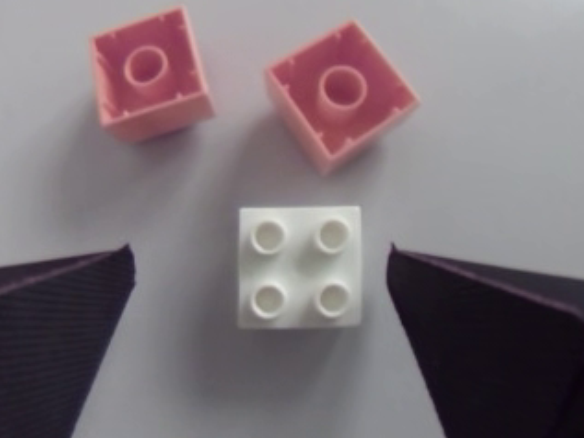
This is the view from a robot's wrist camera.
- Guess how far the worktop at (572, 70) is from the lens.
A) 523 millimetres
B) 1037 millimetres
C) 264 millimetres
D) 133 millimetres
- D) 133 millimetres
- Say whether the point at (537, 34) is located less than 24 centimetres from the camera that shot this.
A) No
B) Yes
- B) Yes
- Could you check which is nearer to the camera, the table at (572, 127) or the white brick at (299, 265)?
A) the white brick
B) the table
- A) the white brick
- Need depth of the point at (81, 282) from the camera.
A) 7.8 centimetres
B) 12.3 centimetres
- A) 7.8 centimetres
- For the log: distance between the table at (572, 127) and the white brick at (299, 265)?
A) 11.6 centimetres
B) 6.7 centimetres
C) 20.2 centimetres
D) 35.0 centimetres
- A) 11.6 centimetres
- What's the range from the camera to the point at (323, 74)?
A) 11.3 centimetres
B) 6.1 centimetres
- A) 11.3 centimetres
